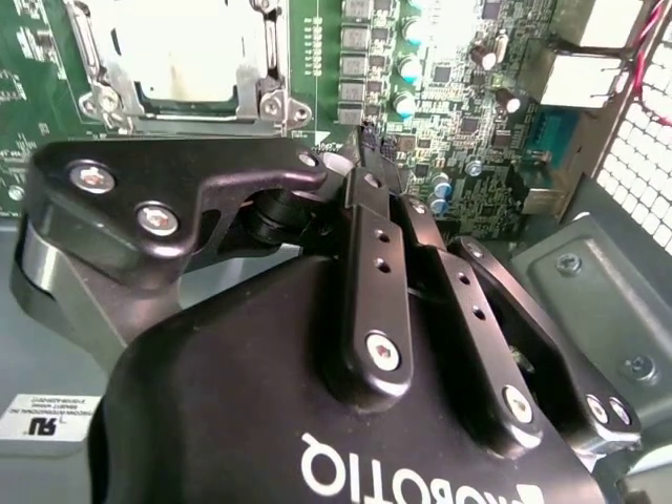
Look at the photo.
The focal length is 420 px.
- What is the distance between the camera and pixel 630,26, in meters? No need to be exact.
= 0.14
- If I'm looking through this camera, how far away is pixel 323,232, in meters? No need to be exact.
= 0.12
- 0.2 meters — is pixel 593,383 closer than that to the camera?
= Yep
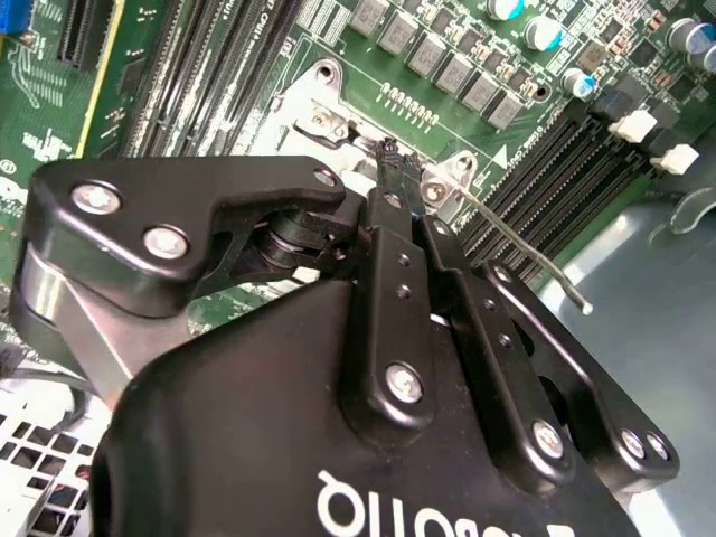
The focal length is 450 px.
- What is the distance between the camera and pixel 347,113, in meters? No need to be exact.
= 0.14
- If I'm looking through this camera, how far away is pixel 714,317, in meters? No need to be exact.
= 0.13
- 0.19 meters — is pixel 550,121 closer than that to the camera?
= Yep
